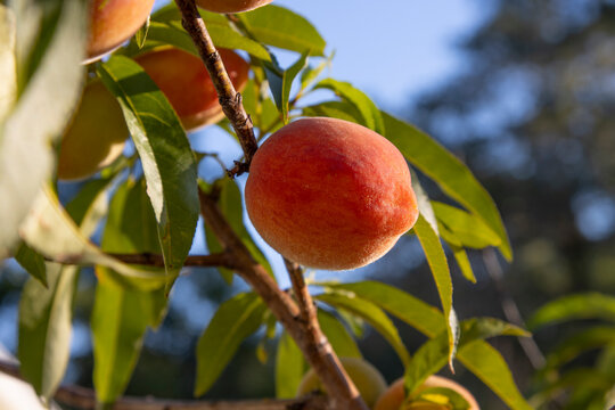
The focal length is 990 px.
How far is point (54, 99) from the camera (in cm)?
28.3
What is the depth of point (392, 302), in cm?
49.7
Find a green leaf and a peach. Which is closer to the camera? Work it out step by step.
Green leaf: at (123, 300), depth ≈ 54.8 cm
Peach: at (329, 193), depth ≈ 36.8 cm
Comparison: 36.8 < 54.8
Closer to the camera: peach
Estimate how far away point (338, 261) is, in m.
0.377
